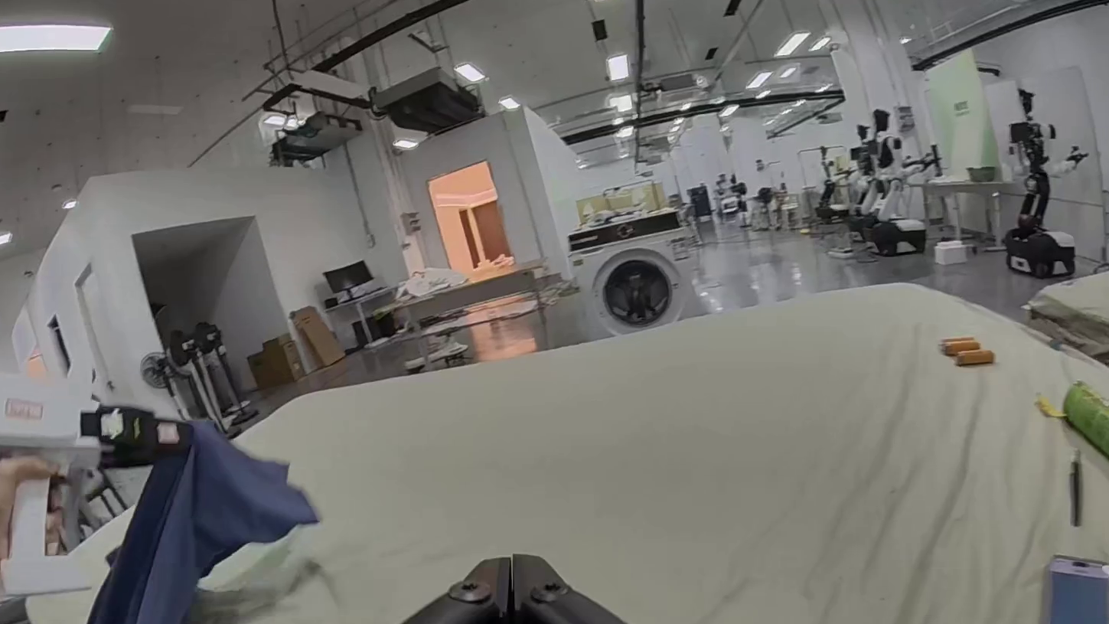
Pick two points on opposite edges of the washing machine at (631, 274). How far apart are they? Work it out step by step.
Physical size ≈ 62.4 cm
Endpoints: (578, 286), (696, 261)
Size in pixels = √((696 − 578)² + (286 − 261)²) = 121 px
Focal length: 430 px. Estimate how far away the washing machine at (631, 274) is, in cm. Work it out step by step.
Distance from the camera = focal length × physical size ÷ size in pixels = 430 × 62.4 ÷ 121 = 221.8 cm
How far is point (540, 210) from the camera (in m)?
6.833
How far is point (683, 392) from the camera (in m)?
0.688
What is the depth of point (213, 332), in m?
3.859
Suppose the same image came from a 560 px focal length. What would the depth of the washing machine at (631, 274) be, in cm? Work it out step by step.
Distance from the camera = focal length × physical size ÷ size in pixels = 560 × 62.4 ÷ 121 = 288.8 cm
